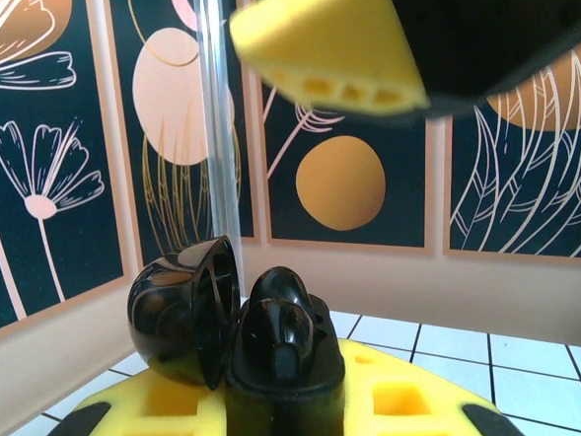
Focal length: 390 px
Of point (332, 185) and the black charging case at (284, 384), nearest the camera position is the black charging case at (284, 384).
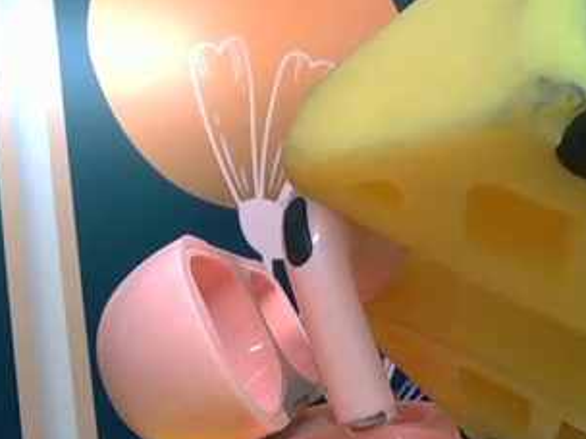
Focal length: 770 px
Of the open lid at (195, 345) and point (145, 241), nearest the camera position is the open lid at (195, 345).
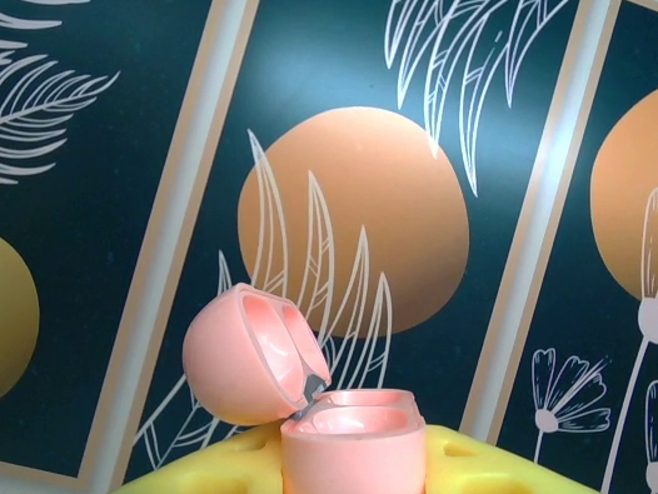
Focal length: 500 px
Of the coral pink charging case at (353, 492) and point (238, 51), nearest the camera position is the coral pink charging case at (353, 492).
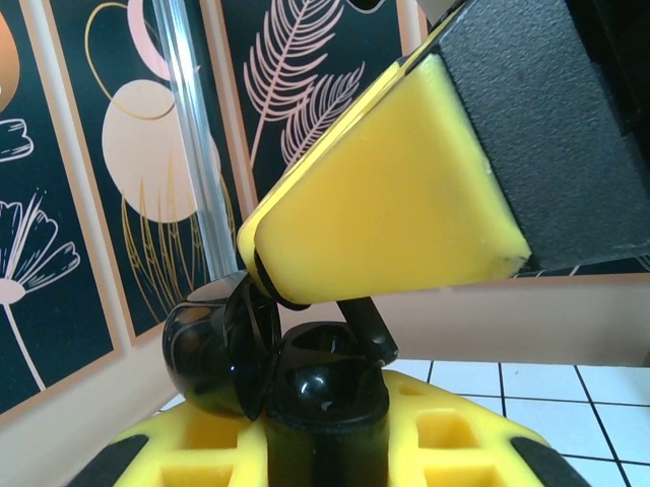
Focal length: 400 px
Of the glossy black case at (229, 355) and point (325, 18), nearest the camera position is the glossy black case at (229, 355).
